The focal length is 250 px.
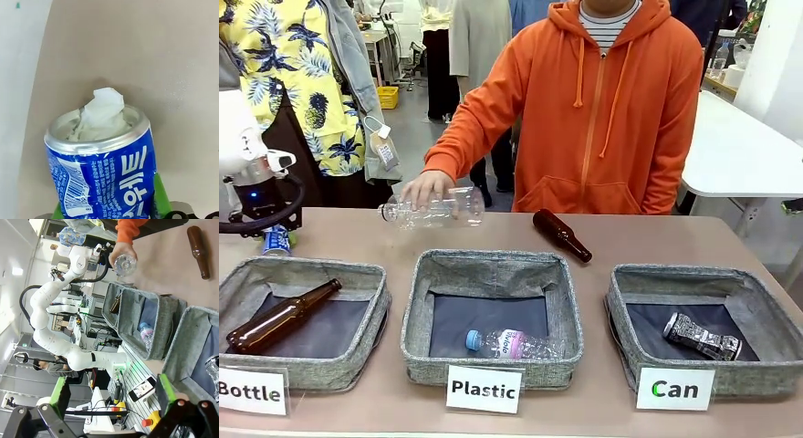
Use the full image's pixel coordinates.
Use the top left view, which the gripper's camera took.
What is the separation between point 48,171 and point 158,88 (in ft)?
0.299

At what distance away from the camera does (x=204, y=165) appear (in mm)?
165

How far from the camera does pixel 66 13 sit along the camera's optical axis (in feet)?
0.422

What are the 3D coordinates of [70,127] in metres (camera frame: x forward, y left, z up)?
(0.124, 0.020, -0.009)

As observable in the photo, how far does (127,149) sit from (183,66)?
0.066 m

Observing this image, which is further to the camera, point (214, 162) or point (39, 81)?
point (214, 162)

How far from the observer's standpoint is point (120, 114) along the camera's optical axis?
0.124m

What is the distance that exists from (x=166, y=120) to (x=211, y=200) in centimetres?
8.2

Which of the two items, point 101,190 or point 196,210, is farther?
point 196,210

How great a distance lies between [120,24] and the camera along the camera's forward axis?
132 millimetres

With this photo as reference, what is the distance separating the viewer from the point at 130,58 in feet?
0.456

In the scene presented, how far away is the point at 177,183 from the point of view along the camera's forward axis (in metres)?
0.170

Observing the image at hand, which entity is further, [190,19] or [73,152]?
[190,19]

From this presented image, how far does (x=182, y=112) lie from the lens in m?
0.151

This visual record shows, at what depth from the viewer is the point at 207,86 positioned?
0.145m

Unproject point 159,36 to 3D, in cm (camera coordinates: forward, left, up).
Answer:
(13.5, -2.8, 4.2)

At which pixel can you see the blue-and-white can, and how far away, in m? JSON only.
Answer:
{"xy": [103, 190], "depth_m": 0.106}

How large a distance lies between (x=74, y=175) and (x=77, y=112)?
41mm
